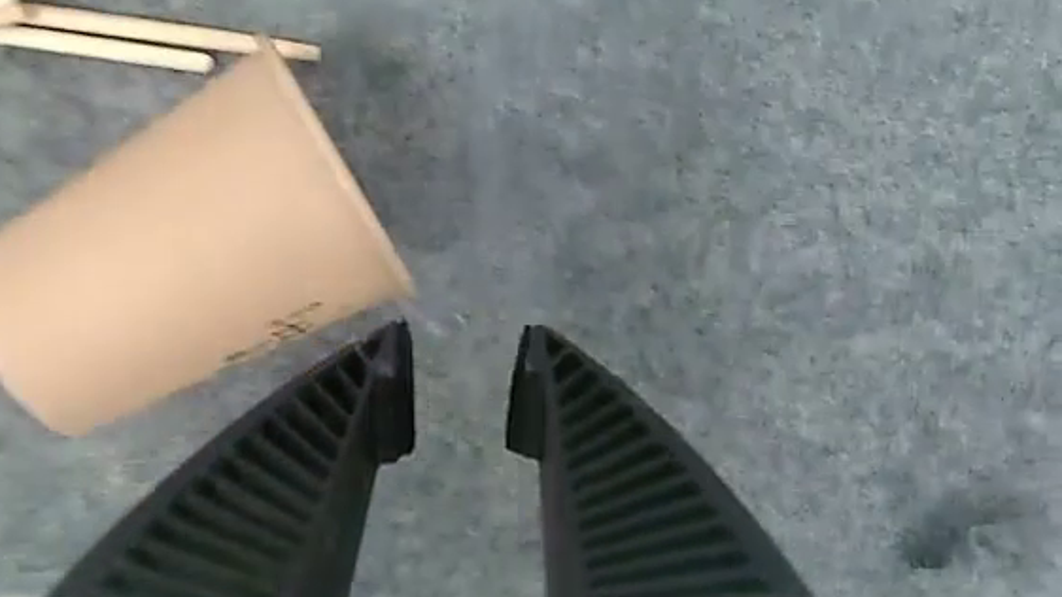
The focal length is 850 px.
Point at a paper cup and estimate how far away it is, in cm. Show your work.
Pixel: (223, 237)
Opposite edges: (104, 159), (225, 364)
Size in pixels = √((225 − 104)² + (364 − 159)²) = 238 px
Real size ≈ 5.4 cm
Depth = focal length × real size ÷ size in pixels = 850 × 5.4 ÷ 238 = 19.3 cm
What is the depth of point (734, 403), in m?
0.27
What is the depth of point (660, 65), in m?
0.28
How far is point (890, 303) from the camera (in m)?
0.29
